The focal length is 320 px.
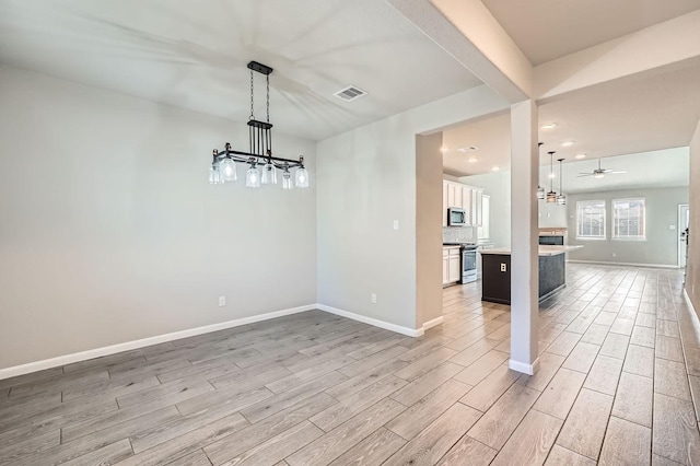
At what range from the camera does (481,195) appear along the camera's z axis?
27.9 feet

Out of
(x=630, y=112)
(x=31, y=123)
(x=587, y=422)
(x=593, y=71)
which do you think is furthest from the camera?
(x=630, y=112)

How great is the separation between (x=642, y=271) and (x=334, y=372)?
10.4 meters

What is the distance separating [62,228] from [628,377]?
5.22 meters

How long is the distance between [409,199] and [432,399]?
7.12 feet

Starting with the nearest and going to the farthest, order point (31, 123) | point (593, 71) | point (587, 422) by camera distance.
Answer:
point (587, 422) < point (593, 71) < point (31, 123)

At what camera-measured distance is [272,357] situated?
10.4 feet

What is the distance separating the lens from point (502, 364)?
291cm

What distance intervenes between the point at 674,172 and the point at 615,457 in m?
9.80

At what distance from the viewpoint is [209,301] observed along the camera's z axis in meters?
3.92

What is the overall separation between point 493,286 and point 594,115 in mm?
2874

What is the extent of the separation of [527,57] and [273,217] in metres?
3.41

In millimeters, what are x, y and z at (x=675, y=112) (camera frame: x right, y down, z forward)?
(3694, -1372, 3584)

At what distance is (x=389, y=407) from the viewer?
2.24m

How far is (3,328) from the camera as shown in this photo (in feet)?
8.98

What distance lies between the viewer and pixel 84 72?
285 centimetres

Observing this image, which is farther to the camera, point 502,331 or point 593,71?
point 502,331

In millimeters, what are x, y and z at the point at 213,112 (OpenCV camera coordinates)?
(-1636, -1452, 3793)

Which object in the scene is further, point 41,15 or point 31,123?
point 31,123

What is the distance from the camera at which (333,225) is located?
4738mm

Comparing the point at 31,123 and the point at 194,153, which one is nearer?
the point at 31,123

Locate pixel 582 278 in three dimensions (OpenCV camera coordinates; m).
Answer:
(5.79, 1.13, 7.87)

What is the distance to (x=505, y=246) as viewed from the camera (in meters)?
9.78
